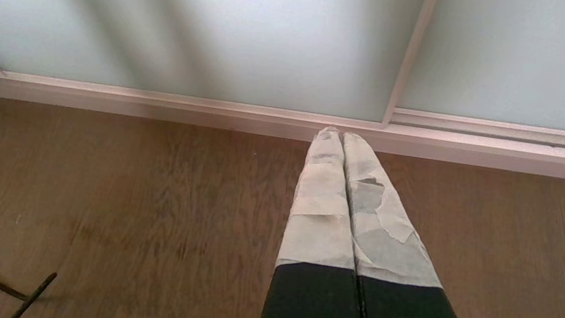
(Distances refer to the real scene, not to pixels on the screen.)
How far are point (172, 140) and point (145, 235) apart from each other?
219mm

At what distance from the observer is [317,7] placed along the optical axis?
52.8 centimetres

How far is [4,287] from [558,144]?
1.10 m

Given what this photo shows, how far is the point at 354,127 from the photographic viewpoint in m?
0.73

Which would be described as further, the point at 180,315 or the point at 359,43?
the point at 180,315

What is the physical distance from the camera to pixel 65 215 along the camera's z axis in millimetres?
778

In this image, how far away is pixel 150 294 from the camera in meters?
0.70

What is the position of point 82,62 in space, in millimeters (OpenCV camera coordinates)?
(-408, -196, 766)

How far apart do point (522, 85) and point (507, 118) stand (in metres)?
0.10

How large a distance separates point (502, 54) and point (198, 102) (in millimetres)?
583

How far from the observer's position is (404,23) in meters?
0.51

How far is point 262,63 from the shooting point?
658 mm

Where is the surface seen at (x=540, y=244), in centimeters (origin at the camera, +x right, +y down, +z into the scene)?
(53.4, 17.7, 72.1)

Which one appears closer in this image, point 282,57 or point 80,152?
point 282,57

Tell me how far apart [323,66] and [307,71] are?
0.03 metres

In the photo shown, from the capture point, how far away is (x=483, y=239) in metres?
0.73

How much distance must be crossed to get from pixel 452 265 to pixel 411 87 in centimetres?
36.5

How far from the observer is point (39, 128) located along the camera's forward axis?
87.2 cm

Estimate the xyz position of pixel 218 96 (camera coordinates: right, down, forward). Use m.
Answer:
(-0.136, -0.132, 0.782)

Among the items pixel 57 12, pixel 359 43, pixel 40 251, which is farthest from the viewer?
pixel 40 251

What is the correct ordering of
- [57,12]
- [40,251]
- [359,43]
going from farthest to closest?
[40,251] → [57,12] → [359,43]

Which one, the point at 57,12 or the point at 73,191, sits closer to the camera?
the point at 57,12

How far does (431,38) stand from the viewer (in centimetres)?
52.2
